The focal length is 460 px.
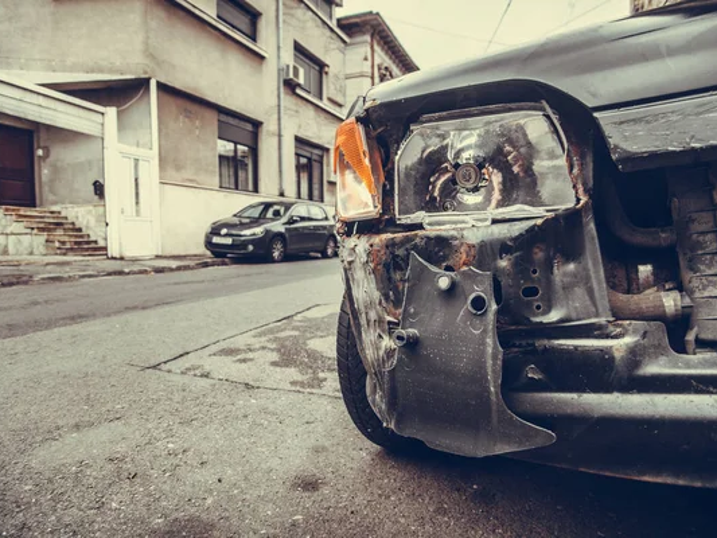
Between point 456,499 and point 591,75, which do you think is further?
point 456,499

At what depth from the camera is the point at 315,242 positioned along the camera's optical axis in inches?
460

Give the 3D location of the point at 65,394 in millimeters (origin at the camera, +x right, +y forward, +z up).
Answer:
(-1422, 2171, -609)

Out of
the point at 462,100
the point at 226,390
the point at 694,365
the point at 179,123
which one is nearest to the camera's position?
the point at 694,365

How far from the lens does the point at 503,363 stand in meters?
1.08

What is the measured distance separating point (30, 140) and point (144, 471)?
14.0 metres

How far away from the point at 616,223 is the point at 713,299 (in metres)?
0.27

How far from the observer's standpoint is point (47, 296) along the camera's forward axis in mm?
5189

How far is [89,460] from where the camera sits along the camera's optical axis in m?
1.57

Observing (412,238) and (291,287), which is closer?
(412,238)

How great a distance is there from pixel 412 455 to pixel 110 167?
1003 cm

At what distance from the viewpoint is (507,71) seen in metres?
1.17

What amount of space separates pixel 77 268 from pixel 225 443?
292 inches

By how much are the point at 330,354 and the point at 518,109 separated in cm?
203

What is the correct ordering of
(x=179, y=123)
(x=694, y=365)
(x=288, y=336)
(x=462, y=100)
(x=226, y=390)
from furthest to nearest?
1. (x=179, y=123)
2. (x=288, y=336)
3. (x=226, y=390)
4. (x=462, y=100)
5. (x=694, y=365)

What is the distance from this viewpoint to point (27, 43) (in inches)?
414

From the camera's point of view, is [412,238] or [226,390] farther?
[226,390]

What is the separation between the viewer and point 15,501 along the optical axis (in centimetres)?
133

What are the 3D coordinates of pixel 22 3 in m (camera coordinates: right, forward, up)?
(-7.88, 10.46, 6.23)

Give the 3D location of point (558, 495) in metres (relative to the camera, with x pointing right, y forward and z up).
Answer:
(0.60, 1.40, -0.68)

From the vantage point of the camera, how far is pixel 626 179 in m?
1.24

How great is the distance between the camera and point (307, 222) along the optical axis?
1141cm

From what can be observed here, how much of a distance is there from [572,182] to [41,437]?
6.68 ft
